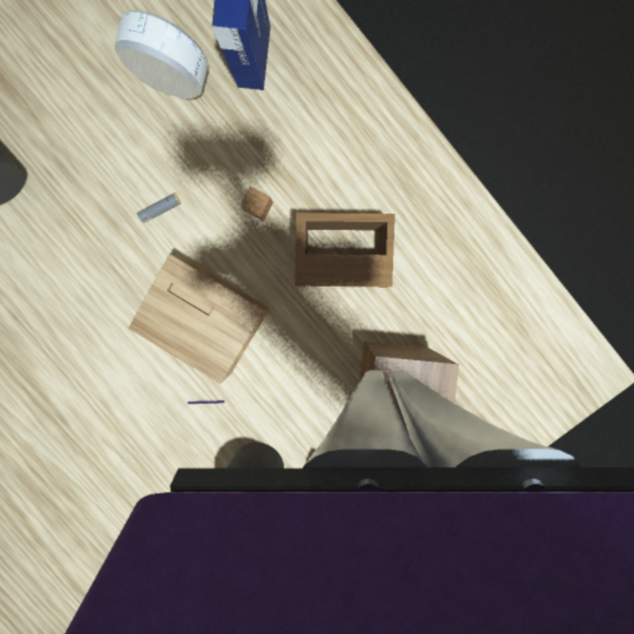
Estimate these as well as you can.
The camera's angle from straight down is 5 deg.
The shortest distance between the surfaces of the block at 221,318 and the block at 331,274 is 4.3 cm.
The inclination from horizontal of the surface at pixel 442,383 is 0 deg.
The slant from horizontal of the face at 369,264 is 0 deg.
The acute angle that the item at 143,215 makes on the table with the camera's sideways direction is 26 deg.
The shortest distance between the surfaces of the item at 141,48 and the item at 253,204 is 11.1 cm.
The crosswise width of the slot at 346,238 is 3.3 cm.
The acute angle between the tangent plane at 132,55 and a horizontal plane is 90 deg.
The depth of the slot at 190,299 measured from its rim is 0.8 cm.
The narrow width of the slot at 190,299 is 1.1 cm.
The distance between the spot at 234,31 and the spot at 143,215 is 20.7 cm.
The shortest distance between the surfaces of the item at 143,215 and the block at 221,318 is 5.6 cm.
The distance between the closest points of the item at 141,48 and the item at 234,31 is 2.3 cm.
